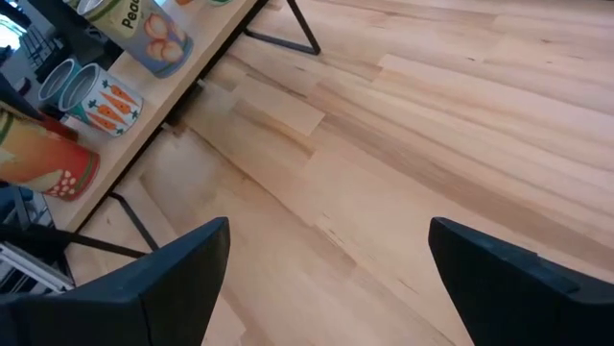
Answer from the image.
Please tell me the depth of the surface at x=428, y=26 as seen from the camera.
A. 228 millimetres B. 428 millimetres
B
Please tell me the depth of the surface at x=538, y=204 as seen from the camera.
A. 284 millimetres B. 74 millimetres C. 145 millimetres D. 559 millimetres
A
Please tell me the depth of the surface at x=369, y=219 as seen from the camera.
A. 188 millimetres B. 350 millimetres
B
